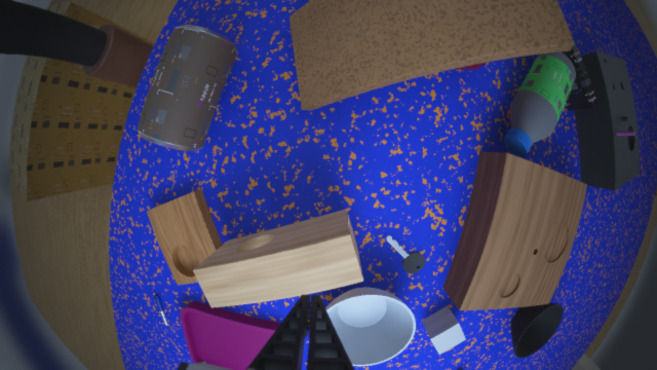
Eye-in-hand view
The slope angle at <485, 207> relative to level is 90 deg.
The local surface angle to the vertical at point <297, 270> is 90 deg.
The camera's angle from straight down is 8 deg.
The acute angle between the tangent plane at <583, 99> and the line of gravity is 0 deg.
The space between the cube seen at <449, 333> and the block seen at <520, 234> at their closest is 26 mm.
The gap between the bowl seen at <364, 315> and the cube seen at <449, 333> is 33 mm.
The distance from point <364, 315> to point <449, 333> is 105 mm.
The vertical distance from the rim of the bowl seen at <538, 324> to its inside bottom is 47 mm.
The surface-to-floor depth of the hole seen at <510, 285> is 4 mm.
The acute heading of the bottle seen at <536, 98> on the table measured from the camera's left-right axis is 50 deg.
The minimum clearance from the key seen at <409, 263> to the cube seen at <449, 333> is 74 mm.
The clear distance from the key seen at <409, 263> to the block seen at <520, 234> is 36 mm.
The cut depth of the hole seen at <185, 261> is 13 mm.
